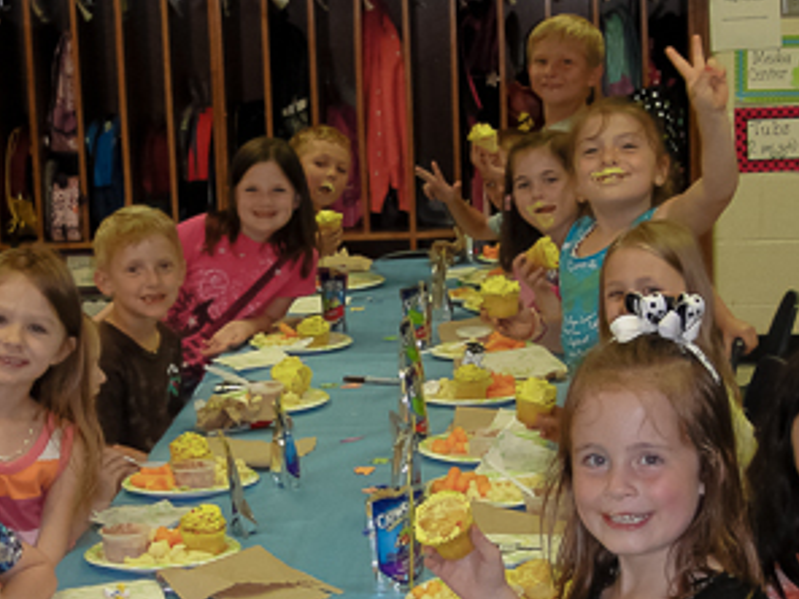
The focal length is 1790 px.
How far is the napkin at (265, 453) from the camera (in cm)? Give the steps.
Opposite edges: (230, 443), (316, 443)
Real size ~ 17.5 cm
Size in the image = 316 - 230 = 86 px
Depth = focal length * real size / size in the image = 1790 * 17.5 / 86 = 364.2 cm
